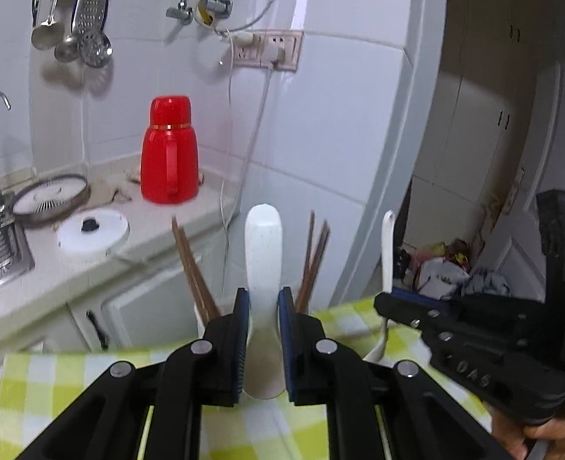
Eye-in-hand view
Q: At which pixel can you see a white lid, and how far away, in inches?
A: (93, 234), 15.0 inches
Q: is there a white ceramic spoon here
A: Yes
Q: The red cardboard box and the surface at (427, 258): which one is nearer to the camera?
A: Not visible
